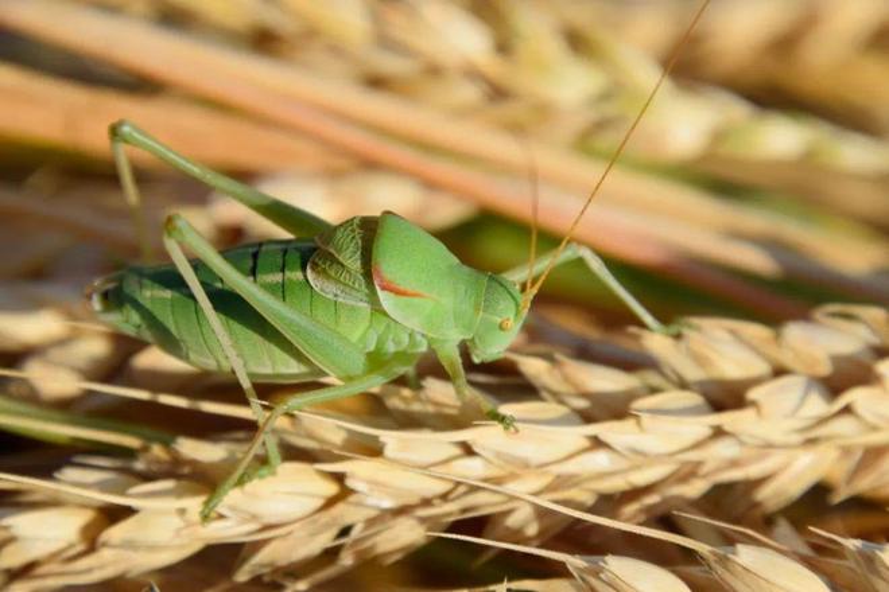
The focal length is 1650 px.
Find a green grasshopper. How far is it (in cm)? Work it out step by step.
Pixel: (318, 303)
Edge pixels: (96, 283), (662, 327)
Apparent span = √((662 − 96)² + (327 − 283)²) = 568 px
Real span ≈ 3.6 cm
Distance = focal length × real span ÷ apparent span = 1650 × 3.6 ÷ 568 = 10.5 cm
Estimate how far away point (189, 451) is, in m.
0.10
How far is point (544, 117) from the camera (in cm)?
12.5
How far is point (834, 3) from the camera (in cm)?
13.4
